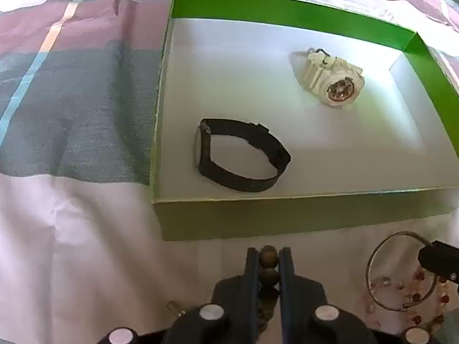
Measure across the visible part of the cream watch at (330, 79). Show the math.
Real size ≈ 5.8 cm
Edges: (306, 67), (359, 94)
Size in the image = √((359 − 306)² + (94 − 67)²) = 59 px
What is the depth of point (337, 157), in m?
0.260
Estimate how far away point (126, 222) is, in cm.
18.9
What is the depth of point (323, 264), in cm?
21.2
